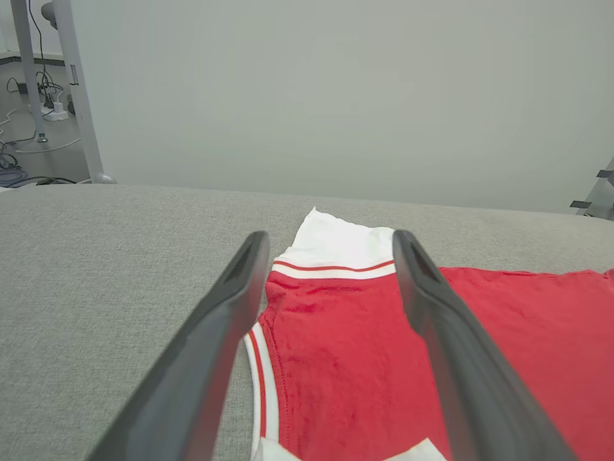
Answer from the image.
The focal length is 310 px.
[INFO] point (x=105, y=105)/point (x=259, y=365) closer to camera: Point (x=259, y=365).
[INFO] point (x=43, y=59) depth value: 2.04 metres.
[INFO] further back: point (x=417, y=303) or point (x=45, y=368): Point (x=45, y=368).
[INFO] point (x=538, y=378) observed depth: 0.24 metres.
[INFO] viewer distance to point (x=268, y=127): 0.63 metres.
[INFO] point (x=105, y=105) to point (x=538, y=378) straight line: 0.75 metres.
